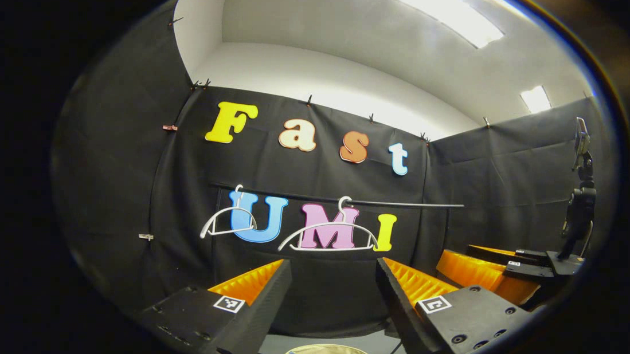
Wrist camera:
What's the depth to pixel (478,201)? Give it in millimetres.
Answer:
649 mm
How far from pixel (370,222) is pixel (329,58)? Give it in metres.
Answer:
2.000 m
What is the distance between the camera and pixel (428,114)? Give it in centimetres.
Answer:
161.9 cm
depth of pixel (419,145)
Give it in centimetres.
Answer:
118.8 cm
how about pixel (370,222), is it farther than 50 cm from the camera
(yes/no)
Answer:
Yes
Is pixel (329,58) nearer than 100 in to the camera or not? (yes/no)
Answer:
Yes
